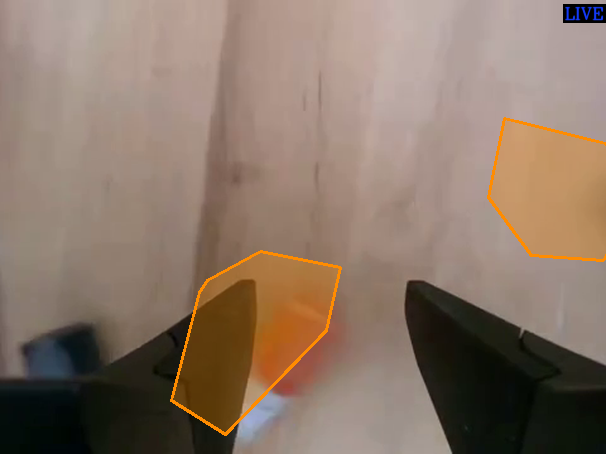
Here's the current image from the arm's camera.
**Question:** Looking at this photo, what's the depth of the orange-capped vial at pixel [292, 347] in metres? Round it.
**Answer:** 0.13

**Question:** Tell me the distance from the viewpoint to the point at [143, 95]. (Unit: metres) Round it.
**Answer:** 0.13

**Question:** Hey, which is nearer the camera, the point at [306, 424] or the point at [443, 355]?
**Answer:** point at [443, 355]

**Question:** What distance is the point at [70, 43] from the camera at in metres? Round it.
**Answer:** 0.13

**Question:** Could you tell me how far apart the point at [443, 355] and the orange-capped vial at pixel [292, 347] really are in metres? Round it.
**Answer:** 0.05

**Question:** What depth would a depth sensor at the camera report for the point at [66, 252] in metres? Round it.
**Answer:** 0.13

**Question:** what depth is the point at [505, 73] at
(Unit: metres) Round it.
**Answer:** 0.13

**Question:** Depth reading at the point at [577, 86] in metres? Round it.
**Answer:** 0.12

